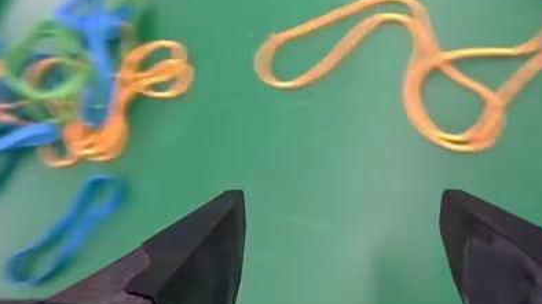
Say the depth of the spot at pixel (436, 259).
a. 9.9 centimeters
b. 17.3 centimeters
b

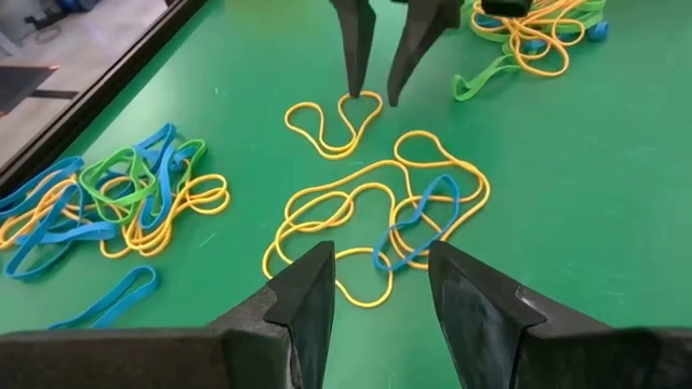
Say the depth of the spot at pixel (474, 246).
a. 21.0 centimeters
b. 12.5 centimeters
a

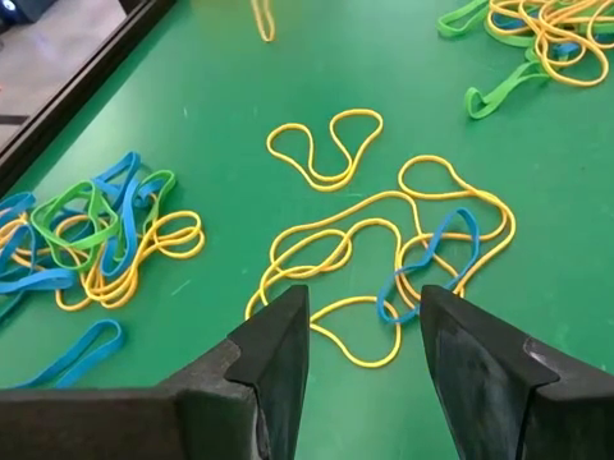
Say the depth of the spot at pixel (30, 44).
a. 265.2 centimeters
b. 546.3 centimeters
a

